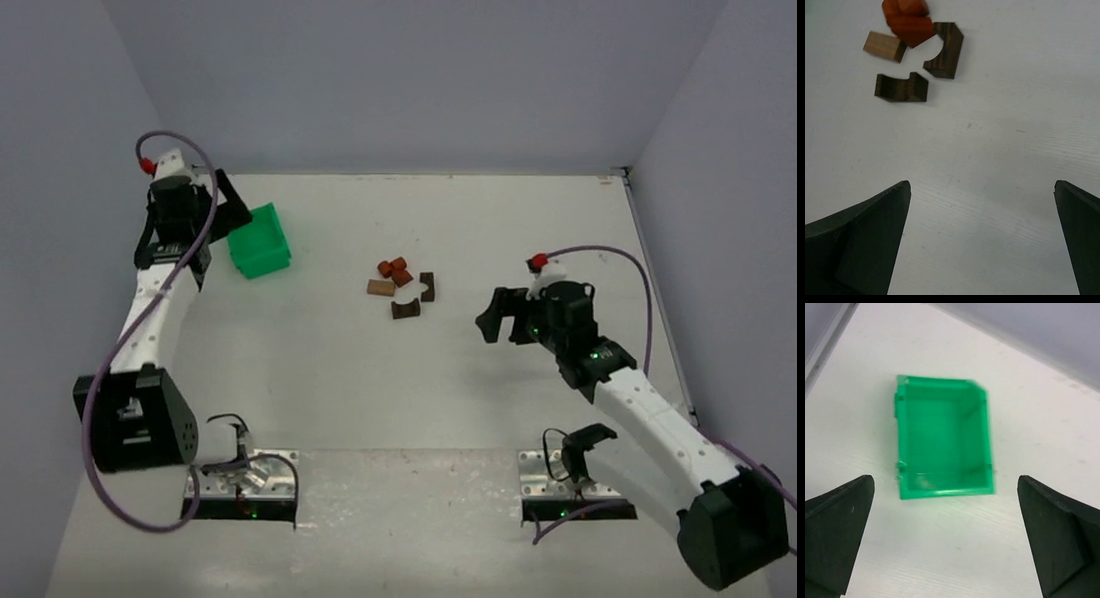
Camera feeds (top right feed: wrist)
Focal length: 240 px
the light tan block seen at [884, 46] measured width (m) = 0.031
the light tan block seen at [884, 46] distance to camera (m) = 0.323
